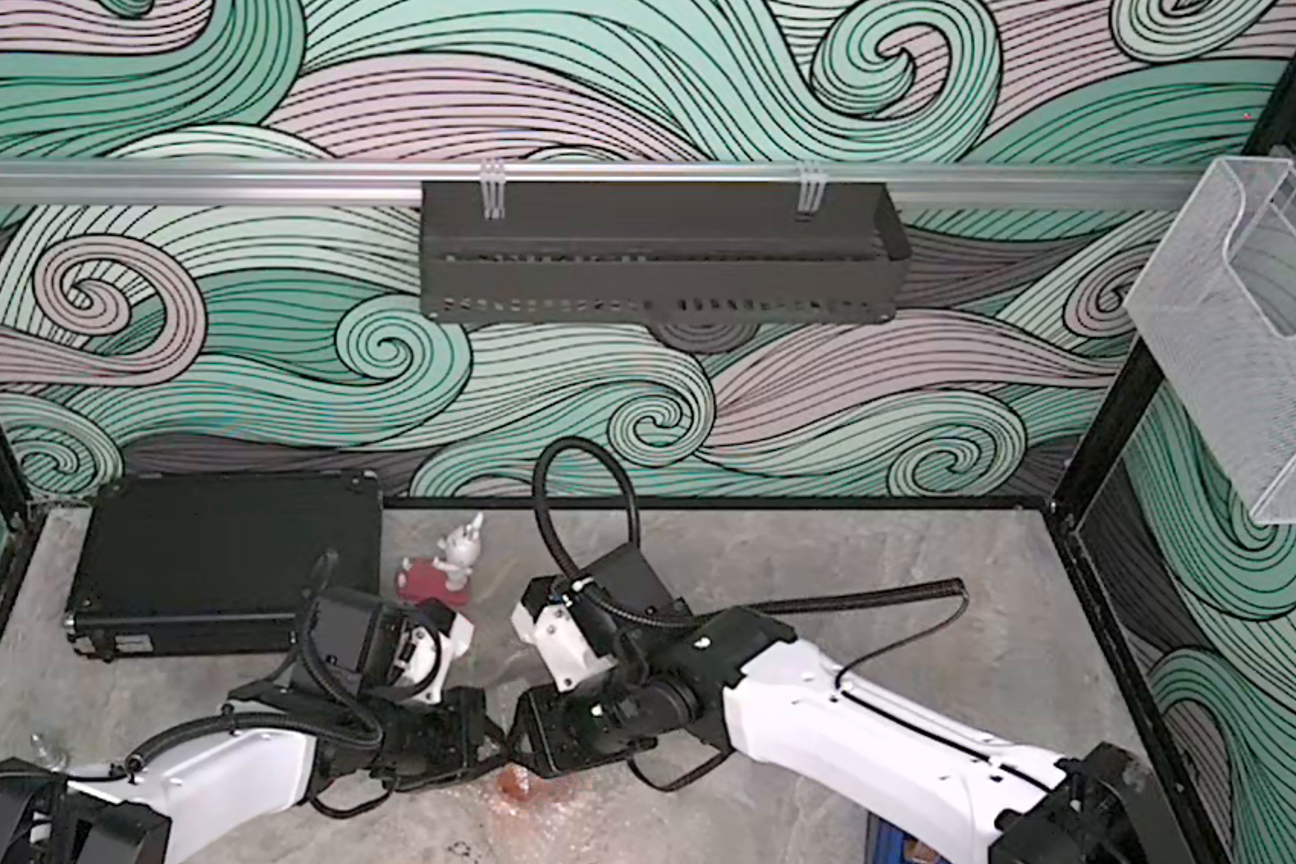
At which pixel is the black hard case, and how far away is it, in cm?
(159, 570), 116.3 cm
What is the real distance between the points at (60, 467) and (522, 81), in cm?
67.0
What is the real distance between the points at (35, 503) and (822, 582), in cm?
87.8
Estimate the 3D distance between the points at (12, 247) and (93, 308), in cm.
8.9
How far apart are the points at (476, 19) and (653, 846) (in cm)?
70.3
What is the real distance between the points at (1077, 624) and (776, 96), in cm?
60.8
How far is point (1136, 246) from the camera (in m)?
1.035
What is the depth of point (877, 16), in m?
0.881
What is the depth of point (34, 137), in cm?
95.6
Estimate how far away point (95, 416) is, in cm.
119.5
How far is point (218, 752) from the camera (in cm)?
61.2
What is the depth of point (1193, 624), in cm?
107.1
